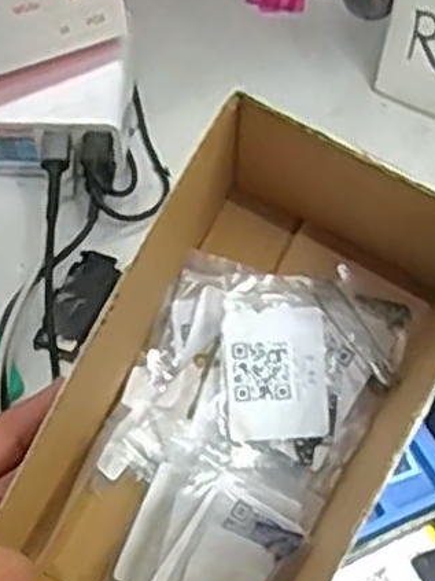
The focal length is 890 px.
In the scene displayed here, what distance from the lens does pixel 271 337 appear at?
1.121 ft

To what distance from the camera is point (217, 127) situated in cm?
28.3

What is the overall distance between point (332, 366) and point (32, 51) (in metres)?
0.239

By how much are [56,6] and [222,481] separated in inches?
10.44

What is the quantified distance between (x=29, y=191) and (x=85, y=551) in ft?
0.745

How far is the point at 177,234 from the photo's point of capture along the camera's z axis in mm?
312

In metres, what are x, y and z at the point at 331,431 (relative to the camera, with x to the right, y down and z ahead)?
(0.044, 0.055, 0.340)

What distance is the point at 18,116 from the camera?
1.576 ft

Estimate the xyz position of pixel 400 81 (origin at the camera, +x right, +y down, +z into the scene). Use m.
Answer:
(0.104, -0.117, 0.540)

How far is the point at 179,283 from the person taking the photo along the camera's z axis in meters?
0.348

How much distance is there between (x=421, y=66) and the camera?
52.5 cm

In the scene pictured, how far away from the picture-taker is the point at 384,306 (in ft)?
1.180

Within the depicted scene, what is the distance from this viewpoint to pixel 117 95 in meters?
0.494

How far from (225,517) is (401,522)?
0.308 feet

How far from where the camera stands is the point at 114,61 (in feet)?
1.642

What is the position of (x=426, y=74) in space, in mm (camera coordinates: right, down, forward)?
(116, -117, 527)
